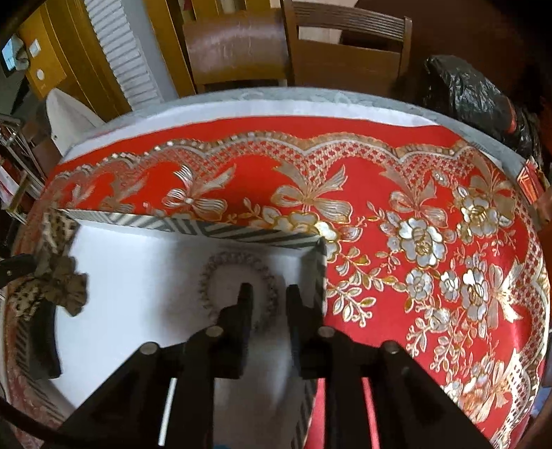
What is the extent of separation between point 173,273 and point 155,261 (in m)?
0.023

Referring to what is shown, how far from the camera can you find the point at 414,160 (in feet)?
0.668

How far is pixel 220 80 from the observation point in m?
0.629

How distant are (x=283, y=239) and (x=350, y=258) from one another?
5.9 centimetres

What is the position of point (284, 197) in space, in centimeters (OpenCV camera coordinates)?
(0.7, -2.3, 18.5)

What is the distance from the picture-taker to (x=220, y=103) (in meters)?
0.280

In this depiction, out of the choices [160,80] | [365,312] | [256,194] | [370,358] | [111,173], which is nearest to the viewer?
[370,358]

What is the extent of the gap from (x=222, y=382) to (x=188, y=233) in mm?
109

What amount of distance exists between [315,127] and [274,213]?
0.426ft

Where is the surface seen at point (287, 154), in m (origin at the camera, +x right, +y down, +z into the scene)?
(0.012, -0.071, 0.212)

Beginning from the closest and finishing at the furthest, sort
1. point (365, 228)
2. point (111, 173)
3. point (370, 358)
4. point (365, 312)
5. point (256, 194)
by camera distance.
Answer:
point (370, 358) → point (365, 312) → point (365, 228) → point (256, 194) → point (111, 173)

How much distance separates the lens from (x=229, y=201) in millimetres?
186

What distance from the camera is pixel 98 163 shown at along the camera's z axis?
0.249 meters

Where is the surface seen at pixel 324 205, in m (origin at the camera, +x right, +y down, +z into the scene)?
(0.041, -0.017, 0.179)

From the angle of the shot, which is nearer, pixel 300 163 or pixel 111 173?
pixel 300 163

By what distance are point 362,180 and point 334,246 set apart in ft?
0.250

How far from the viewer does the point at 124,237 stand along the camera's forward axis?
0.169 m

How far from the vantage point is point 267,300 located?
0.140m

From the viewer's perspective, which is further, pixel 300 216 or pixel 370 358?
pixel 300 216

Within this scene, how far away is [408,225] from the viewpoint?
165mm

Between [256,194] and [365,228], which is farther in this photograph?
[256,194]

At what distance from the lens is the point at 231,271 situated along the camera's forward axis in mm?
150

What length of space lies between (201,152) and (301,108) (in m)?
0.143
